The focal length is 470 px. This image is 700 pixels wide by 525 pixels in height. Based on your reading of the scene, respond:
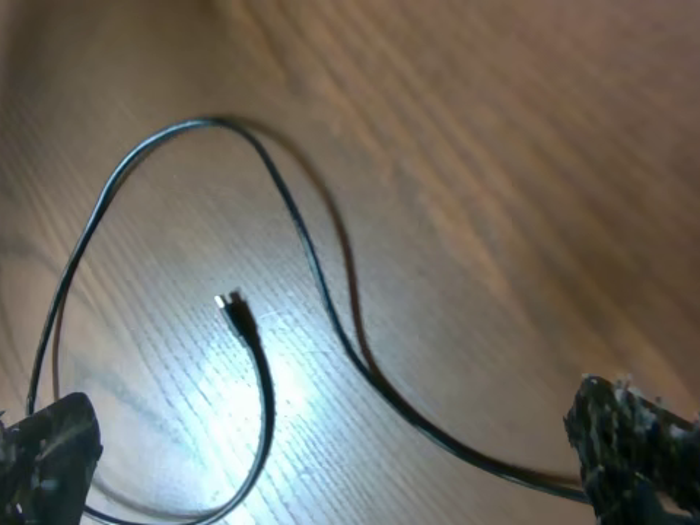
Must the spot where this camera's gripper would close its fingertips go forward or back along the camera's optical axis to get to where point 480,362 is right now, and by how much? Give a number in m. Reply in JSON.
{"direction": "forward", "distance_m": 0.134}

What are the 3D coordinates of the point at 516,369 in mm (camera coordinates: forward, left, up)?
(225, -77, -50)

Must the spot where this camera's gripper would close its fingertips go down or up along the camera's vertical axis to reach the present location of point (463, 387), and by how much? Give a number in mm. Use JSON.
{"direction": "down", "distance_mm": 25}

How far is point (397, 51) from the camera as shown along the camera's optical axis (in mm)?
245

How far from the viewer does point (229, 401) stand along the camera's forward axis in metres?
0.262

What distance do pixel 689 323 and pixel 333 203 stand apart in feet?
0.552

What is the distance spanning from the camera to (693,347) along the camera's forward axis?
207 mm

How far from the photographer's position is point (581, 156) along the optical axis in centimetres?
22.1

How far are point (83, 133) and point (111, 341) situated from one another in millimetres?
137

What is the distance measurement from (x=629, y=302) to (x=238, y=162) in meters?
0.207

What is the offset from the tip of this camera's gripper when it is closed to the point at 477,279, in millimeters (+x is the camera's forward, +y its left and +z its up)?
(136, -67, 26)

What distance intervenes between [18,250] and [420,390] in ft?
0.919

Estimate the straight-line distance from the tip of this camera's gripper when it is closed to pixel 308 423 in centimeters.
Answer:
16.4

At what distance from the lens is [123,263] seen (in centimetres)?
28.5

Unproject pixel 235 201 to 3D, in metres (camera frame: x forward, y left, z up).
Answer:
(0.266, 0.065, 0.035)

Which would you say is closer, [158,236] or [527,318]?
[527,318]

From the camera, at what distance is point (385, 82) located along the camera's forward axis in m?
0.246

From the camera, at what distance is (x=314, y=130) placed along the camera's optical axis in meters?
0.255

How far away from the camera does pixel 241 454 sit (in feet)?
0.849

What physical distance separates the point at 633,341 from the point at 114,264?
0.282 metres

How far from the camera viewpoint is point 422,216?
0.783ft

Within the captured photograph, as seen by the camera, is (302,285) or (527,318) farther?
(302,285)

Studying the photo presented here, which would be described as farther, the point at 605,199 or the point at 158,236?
the point at 158,236

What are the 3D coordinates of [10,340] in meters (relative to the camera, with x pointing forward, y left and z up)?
(0.307, 0.231, -0.053)

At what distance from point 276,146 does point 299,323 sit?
0.322 ft
